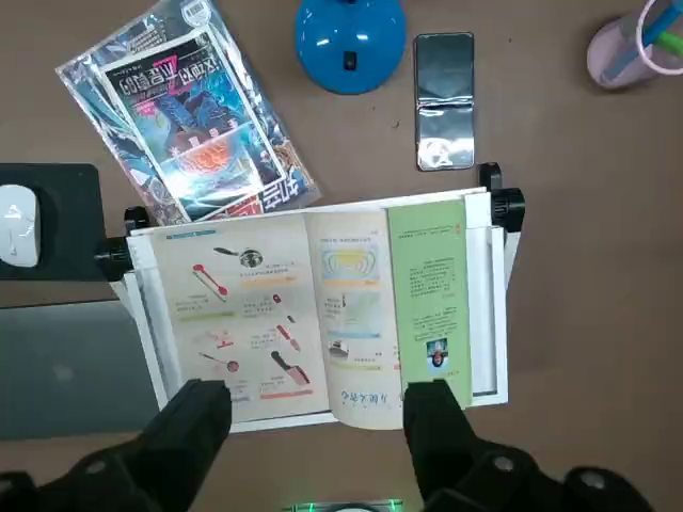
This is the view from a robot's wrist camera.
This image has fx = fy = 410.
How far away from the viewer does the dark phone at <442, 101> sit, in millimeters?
529
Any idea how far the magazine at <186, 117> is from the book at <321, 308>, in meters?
0.293
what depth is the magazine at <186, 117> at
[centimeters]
51.1
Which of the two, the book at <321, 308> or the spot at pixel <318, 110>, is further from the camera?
spot at pixel <318, 110>
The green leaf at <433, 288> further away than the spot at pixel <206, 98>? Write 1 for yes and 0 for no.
0
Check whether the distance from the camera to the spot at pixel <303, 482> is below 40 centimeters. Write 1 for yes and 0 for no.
0
